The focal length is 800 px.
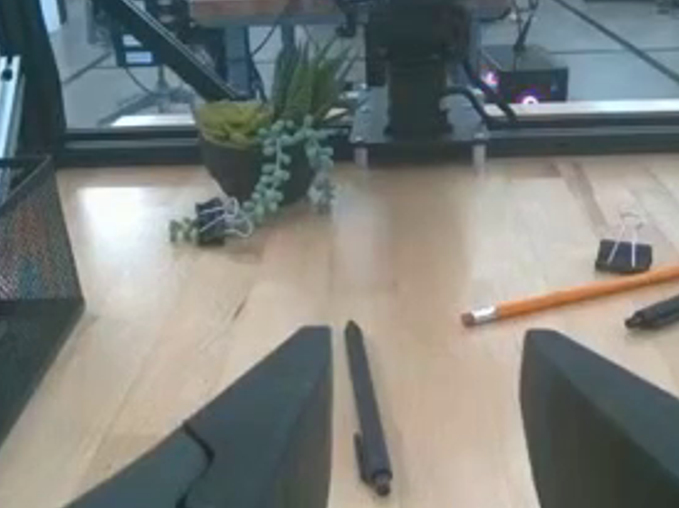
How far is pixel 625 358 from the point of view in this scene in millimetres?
422

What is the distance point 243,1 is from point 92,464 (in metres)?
1.320

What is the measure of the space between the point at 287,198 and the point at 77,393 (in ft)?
0.858

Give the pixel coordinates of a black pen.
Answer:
(366, 408)

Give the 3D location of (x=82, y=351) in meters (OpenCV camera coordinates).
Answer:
(-0.146, 0.056, 0.461)

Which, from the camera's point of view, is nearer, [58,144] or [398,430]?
[398,430]

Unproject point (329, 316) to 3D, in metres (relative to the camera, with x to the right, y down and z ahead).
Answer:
(-0.006, 0.038, 0.482)

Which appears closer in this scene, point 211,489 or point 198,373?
point 211,489

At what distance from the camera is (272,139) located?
0.614 m

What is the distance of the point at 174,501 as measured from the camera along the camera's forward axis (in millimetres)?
62

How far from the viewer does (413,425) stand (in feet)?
1.249

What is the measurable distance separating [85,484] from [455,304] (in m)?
0.236

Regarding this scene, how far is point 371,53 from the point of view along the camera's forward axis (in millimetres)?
716

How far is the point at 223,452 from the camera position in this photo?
0.071 m

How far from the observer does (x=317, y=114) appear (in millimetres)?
639

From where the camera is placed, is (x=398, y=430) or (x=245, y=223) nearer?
(x=398, y=430)

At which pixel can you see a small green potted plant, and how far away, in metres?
(267,141), 0.613 metres

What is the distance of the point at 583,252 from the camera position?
544 mm

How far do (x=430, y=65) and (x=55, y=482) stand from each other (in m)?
0.495
